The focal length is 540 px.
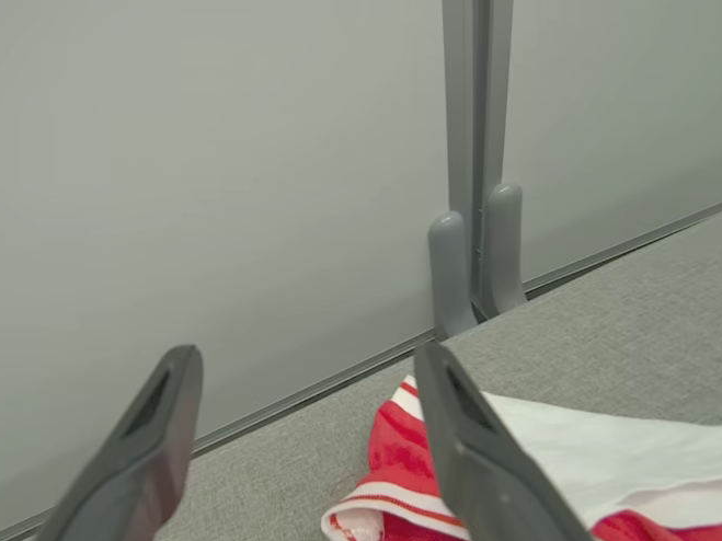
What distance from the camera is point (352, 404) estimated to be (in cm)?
25.4

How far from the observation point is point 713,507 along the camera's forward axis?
0.585 ft

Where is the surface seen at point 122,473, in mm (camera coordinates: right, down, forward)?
(-33, 28, 71)

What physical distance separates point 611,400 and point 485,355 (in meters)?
0.057

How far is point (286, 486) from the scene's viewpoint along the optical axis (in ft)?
0.738

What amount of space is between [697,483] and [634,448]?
0.024 m

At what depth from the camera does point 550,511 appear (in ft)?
0.217

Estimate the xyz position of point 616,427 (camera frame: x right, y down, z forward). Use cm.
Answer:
(9.9, 6.2, 21.3)

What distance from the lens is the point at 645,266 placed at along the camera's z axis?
28.4cm

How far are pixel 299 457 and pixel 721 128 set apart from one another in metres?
0.605

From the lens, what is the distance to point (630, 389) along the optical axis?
0.228m

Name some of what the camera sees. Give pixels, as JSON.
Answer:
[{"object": "grey post", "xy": [473, 122]}]

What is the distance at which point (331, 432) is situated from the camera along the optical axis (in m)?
0.243

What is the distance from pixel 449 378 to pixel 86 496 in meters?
0.059

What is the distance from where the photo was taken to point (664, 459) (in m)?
0.196
